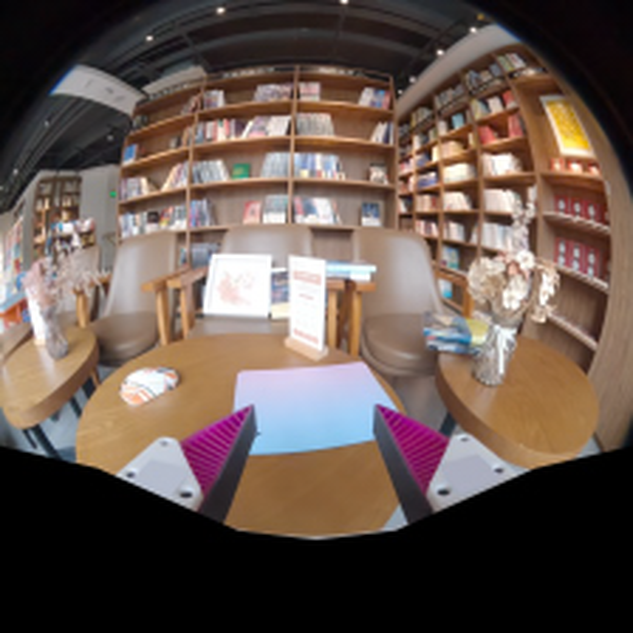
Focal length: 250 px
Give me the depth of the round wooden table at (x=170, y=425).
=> 30.3 cm.
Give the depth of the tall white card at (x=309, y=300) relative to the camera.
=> 51.7 cm.
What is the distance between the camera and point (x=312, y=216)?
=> 183.3 cm.
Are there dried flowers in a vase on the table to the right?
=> Yes, a vase of dried flowers stands on the table to the right.
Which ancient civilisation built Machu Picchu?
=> Machu Picchu was built by the Inca civilisation.
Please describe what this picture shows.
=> The picture shows a gripper above a round wooden table holding a pastel mat, a patterned cloth-like item and an upright white sign, with chairs and tall bookshelves behind it.
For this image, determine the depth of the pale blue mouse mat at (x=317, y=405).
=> 38.1 cm.
